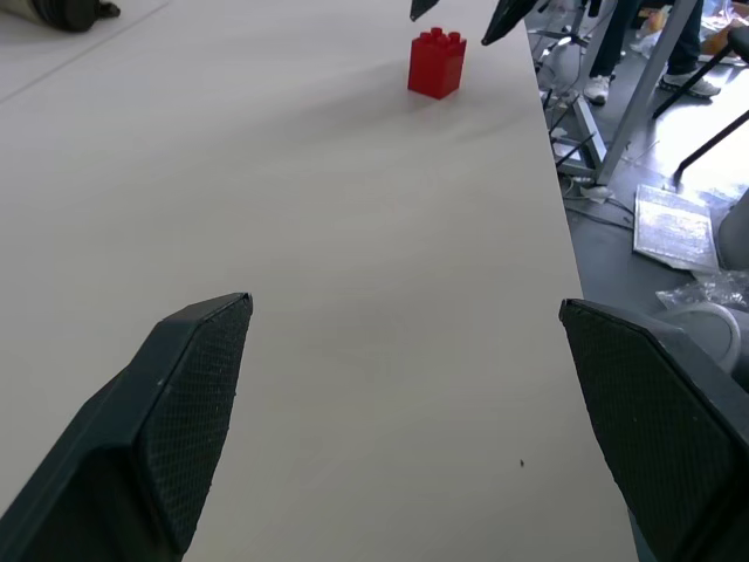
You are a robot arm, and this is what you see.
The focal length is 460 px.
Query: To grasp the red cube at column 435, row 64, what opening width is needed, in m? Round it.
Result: 0.04 m
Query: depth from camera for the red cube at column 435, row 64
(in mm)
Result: 347 mm
